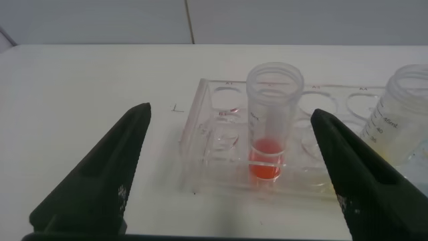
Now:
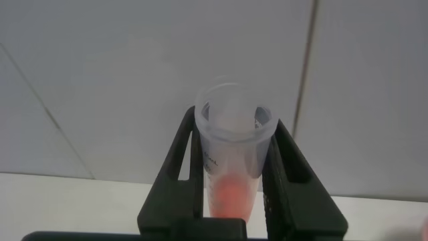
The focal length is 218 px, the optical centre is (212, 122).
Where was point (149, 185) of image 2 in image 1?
[268, 46]
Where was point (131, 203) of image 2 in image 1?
[252, 64]
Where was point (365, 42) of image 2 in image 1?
out of view
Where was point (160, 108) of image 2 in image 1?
out of view
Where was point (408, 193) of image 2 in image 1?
out of view
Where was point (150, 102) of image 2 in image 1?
out of view
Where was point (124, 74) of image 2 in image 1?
out of view
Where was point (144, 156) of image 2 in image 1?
out of view
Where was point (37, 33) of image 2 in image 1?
out of view
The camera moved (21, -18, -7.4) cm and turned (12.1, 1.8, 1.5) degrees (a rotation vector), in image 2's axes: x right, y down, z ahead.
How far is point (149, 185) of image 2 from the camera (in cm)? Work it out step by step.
Match in image 1: (268, 46)
Lens distortion: small
Corrected for the turn = (268, 46) rotated by (-12.1, -1.8, -1.5) degrees = (257, 94)
Parallax in x = 257 − 149 = 108 px
Pixels from centre = 257 − 212 = 45 px
Depth = (focal length × move right − pixels from centre × move ahead) ÷ parallax = (218 × 21 − 45 × (-7.4)) ÷ 108 = (4578 − (-333)) ÷ 108 = 4911 ÷ 108 = 45.5 cm
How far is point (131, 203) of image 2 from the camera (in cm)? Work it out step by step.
Match in image 1: (252, 64)
Lens distortion: small
Corrected for the turn = (252, 64) rotated by (-12.1, -1.8, -1.5) degrees = (243, 111)
Parallax in x = 243 − 131 = 112 px
Pixels from centre = 243 − 212 = 31 px
Depth = (focal length × move right − pixels from centre × move ahead) ÷ parallax = (218 × 21 − 31 × (-7.4)) ÷ 112 = (4578 − (-229.4)) ÷ 112 = 4807.4 ÷ 112 = 42.9 cm
